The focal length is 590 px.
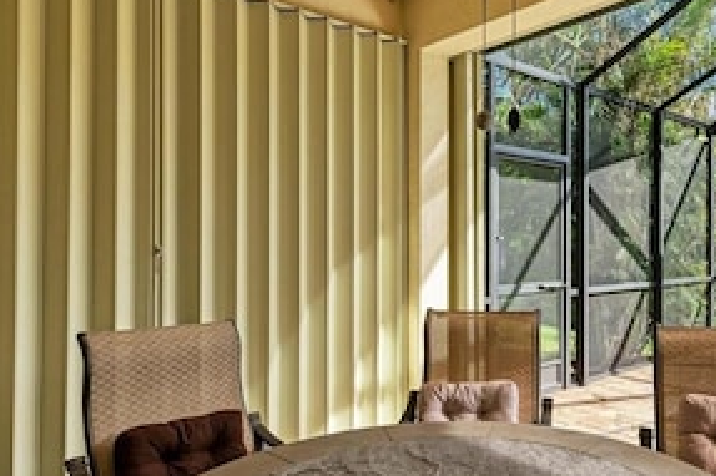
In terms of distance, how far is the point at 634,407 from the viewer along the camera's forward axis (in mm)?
4122

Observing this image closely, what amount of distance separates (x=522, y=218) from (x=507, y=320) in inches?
69.1

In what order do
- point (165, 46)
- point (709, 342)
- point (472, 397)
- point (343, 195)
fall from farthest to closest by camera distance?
point (343, 195)
point (165, 46)
point (472, 397)
point (709, 342)

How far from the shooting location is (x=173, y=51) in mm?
3113

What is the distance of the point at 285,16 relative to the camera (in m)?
3.45

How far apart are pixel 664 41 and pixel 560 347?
2.79 meters

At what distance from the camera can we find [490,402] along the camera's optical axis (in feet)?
8.41

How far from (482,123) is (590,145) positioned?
2395 mm

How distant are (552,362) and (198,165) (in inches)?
121

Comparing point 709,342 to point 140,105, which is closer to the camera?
point 709,342

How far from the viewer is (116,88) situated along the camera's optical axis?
294 cm

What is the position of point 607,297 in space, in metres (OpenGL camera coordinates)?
(2.24, -0.53, -4.87)

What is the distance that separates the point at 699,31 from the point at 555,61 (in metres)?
1.40

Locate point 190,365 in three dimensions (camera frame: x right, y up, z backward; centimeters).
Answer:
(-62, -51, -258)

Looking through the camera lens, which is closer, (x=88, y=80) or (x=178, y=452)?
(x=178, y=452)

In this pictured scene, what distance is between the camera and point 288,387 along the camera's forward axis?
11.2 ft

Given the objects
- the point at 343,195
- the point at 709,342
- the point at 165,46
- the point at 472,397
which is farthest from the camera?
the point at 343,195

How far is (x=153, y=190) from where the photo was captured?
3.07 m

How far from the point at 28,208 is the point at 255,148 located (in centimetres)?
104

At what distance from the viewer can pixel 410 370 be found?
3891 mm

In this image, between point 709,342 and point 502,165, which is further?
point 502,165

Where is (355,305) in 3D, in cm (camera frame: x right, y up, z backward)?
(4, -41, -367)

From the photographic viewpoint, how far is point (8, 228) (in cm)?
275
